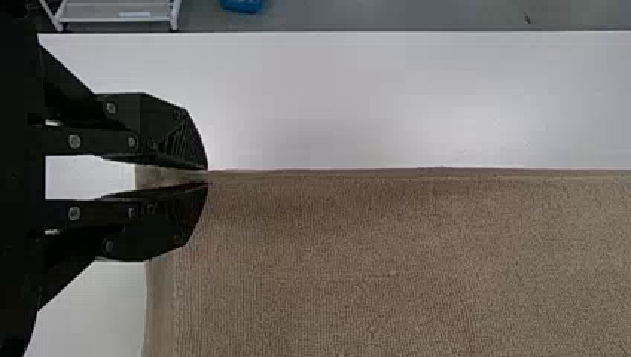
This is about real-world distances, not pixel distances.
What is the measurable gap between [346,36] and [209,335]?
32.7cm

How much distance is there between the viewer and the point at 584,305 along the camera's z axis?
0.222 metres

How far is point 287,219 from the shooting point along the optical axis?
0.795ft

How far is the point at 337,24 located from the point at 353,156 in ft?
5.442

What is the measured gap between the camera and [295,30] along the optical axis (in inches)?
66.67

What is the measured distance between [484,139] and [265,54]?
0.238 meters

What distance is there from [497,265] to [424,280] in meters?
0.057

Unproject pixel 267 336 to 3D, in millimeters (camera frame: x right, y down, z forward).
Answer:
(-31, 102, 205)

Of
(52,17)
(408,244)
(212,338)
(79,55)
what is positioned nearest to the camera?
(212,338)

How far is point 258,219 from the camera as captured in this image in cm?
23.9

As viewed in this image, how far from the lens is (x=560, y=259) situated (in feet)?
0.779

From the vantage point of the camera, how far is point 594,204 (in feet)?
0.856

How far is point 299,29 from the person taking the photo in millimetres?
1700

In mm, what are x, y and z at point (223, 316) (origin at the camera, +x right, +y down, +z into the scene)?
(-58, 88, 204)

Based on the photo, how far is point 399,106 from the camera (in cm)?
31.6

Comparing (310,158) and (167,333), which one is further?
(310,158)

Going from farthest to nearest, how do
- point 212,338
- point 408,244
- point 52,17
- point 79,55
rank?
point 52,17 > point 79,55 > point 408,244 > point 212,338

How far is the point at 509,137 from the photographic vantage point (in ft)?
0.986

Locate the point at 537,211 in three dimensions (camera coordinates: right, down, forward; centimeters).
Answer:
(17.7, 2.8, 25.4)

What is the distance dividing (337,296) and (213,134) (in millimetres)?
176

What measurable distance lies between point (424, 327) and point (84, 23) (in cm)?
201.5

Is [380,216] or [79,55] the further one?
[79,55]

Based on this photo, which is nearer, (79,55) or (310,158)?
(310,158)
